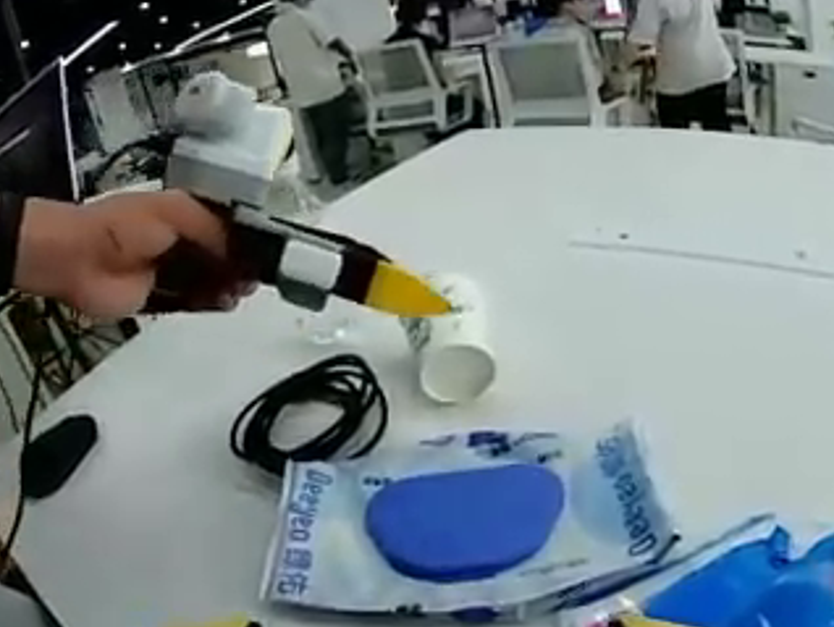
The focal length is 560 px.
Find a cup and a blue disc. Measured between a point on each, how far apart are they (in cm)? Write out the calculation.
Cup: at (452, 342), depth: about 35.7 cm
Blue disc: at (452, 525), depth: about 28.8 cm
Gap in the image plane: about 10.3 cm
Depth gap = 35.7 - 28.8 = 6.9 cm
Straight-line distance = sqrt(gap in the image plane^2 + depth gap^2) = sqrt(10.3^2 + 6.9^2) = 12.4 cm
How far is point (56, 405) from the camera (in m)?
0.538
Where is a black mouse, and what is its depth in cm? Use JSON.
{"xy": [61, 447], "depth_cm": 43.2}
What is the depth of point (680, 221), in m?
0.562
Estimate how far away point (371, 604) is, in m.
0.260
